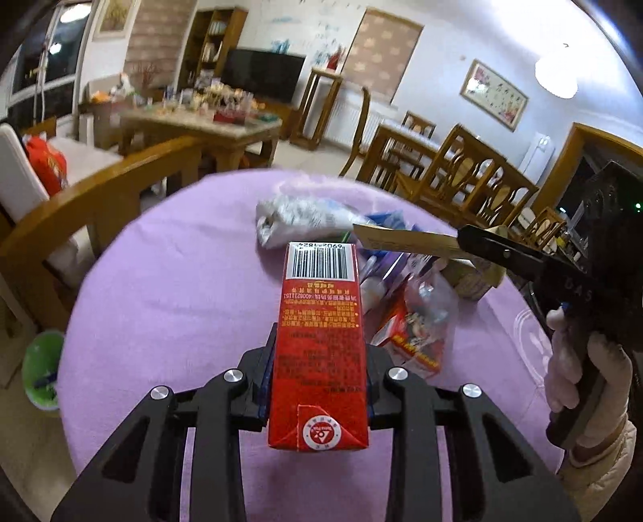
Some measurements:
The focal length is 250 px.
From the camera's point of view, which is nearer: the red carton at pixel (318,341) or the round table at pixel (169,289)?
The red carton
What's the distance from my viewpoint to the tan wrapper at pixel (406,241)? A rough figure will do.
17 centimetres
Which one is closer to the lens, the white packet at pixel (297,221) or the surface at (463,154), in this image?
The white packet at pixel (297,221)
